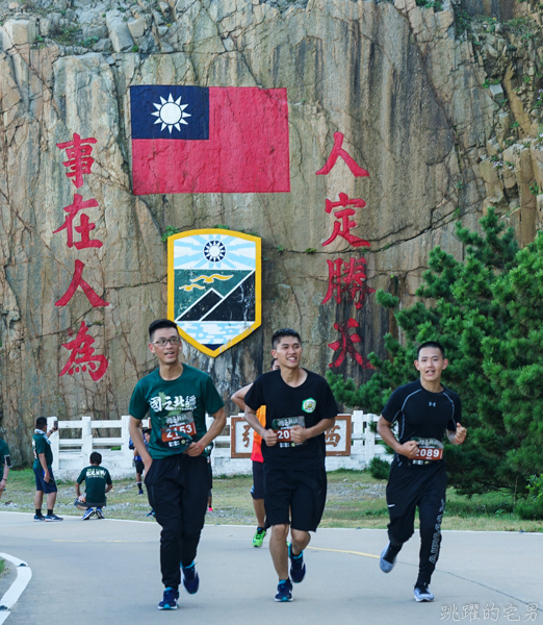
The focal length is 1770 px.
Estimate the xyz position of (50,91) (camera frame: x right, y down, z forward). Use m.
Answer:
(-5.12, -5.12, 40.91)

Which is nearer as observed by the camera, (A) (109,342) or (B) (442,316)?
(B) (442,316)

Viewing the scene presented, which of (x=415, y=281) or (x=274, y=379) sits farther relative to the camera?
(x=415, y=281)

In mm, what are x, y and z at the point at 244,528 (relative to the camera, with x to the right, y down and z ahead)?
(-291, 2369, 19375)

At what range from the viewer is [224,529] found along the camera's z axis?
19125 millimetres

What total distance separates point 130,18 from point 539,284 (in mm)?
23785

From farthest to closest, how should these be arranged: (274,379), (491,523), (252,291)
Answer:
(252,291)
(491,523)
(274,379)

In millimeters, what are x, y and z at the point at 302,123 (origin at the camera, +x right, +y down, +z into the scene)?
(708, -4358, 40750)

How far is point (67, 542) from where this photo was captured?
1770 centimetres

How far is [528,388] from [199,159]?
2175 cm

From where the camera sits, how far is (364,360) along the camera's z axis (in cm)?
3972

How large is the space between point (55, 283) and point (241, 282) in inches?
175

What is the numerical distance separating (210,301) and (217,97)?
16.4ft

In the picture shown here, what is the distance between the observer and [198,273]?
39156mm

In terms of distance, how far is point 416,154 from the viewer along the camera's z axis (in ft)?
135

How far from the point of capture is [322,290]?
40.3m

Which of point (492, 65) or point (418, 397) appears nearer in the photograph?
point (418, 397)

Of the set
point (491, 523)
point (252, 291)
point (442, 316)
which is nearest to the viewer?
point (491, 523)

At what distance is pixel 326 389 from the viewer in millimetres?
10367

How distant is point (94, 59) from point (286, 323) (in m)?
7.63

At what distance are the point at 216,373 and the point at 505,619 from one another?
30.9m

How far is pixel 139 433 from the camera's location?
10.1 m

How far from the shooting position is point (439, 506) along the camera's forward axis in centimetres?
1012
